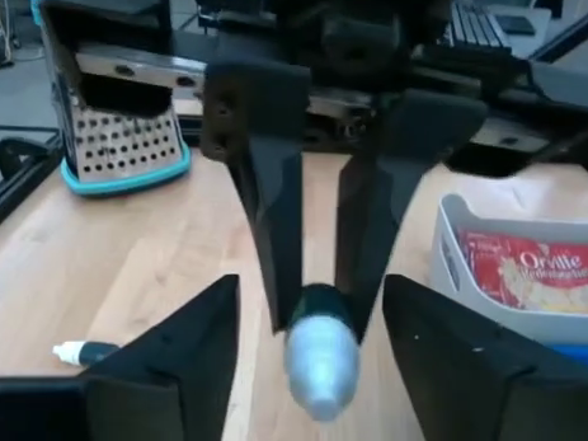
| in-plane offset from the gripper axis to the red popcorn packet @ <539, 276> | right 0.209m and down 0.106m |
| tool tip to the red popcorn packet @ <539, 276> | 0.311m |
